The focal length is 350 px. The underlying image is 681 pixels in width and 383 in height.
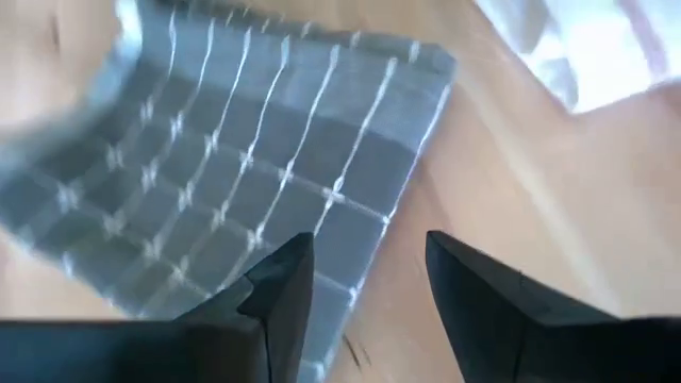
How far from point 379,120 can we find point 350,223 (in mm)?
60

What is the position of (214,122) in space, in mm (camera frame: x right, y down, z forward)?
(-77, -43, 214)

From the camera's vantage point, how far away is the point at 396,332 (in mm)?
160

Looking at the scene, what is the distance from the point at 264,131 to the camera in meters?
0.204

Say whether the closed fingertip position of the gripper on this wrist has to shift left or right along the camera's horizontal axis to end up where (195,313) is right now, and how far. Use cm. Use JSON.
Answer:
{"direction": "left", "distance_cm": 3.5}

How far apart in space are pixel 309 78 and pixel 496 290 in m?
0.171

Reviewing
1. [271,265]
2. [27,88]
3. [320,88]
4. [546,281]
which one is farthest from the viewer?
[27,88]

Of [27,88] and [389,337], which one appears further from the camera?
[27,88]

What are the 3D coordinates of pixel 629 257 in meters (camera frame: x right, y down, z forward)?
(0.125, 0.028, 0.147)

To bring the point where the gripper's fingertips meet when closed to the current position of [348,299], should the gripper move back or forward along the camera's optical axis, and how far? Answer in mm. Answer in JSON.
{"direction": "forward", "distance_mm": 58}

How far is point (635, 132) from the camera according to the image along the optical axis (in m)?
0.161

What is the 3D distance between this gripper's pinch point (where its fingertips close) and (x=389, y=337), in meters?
0.072

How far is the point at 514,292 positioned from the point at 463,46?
0.553 feet

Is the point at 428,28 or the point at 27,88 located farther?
the point at 27,88

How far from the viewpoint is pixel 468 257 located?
0.084m

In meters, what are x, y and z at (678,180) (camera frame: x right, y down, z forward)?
(0.150, -0.005, 0.151)

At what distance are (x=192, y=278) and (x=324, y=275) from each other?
2.87 inches

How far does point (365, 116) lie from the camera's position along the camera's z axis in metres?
0.194

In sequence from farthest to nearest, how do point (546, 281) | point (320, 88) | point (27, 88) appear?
point (27, 88), point (320, 88), point (546, 281)

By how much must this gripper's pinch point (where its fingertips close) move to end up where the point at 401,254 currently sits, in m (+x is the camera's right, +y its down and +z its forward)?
(0.020, 0.012, 0.061)

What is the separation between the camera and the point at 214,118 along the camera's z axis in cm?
21.5

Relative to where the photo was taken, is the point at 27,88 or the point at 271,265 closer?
the point at 271,265

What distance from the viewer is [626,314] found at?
0.464 ft

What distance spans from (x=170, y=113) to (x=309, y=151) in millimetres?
101

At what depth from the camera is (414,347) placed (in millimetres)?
157

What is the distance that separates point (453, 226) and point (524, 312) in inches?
4.35

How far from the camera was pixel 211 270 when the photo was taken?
0.184 m
